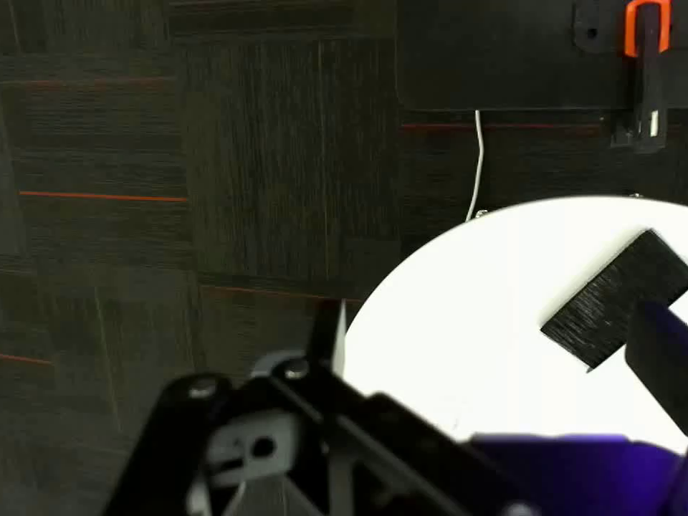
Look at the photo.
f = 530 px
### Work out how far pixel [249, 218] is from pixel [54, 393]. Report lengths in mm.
997

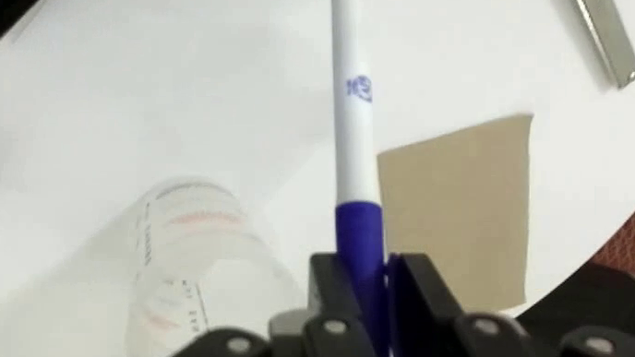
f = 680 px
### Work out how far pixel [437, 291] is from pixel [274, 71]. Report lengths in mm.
266

